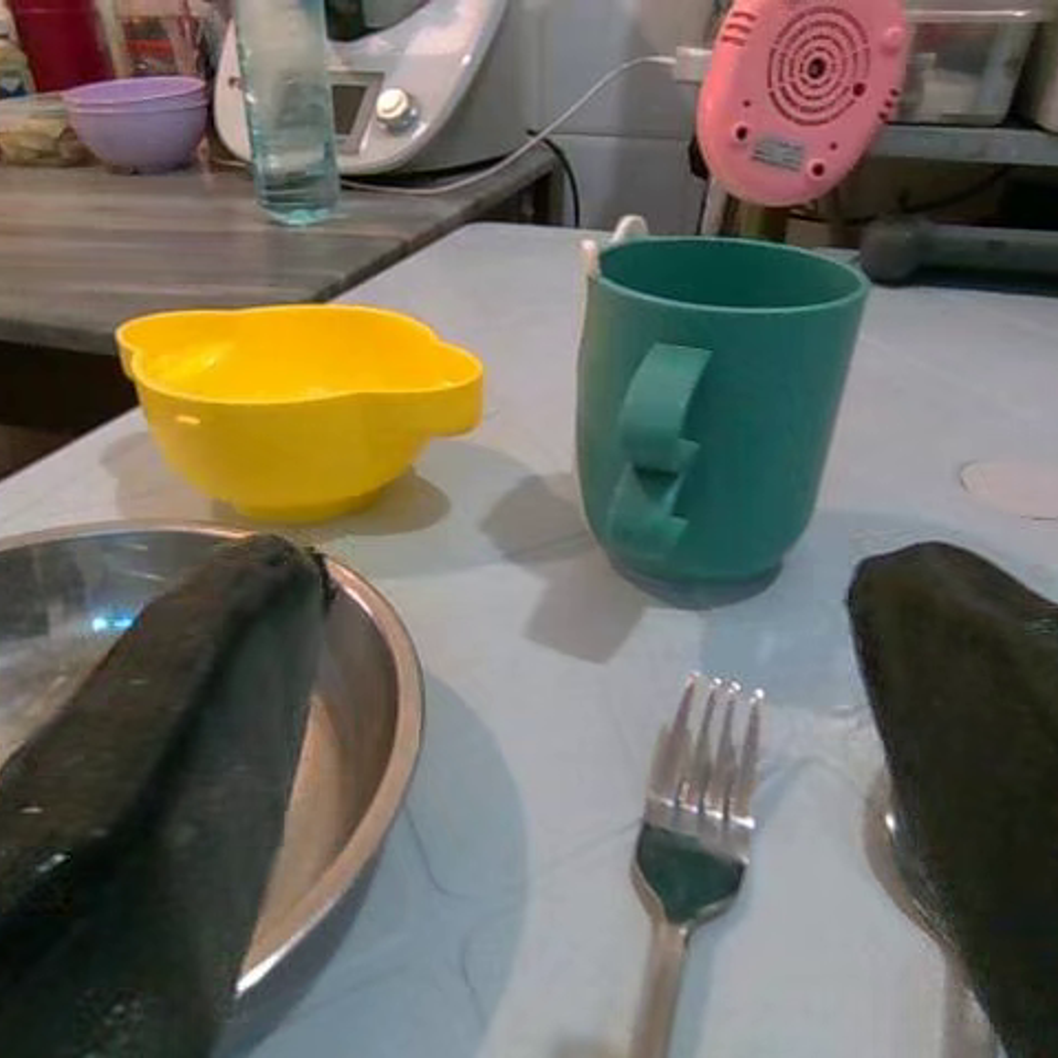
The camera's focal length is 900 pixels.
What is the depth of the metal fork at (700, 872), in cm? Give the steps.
Actual size ≈ 2.2 cm
Edge pixels: (636, 860), (742, 880)
Apparent size = √((742 − 636)² + (880 − 860)²) = 108 px
Depth = focal length × actual size / apparent size = 900 × 2.2 / 108 = 18.3 cm
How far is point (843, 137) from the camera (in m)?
0.589
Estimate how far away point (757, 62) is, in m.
0.568
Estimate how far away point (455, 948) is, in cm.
17.3
